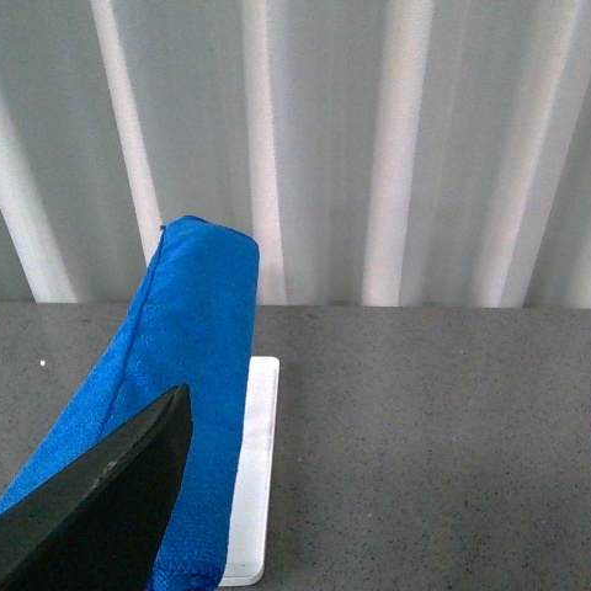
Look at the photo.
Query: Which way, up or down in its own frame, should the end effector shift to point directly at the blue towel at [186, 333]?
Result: Down
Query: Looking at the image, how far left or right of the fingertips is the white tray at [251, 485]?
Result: Left 85 millimeters
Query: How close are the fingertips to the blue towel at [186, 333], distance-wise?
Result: Approximately 219 millimeters
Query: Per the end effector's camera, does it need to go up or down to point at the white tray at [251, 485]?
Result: Down
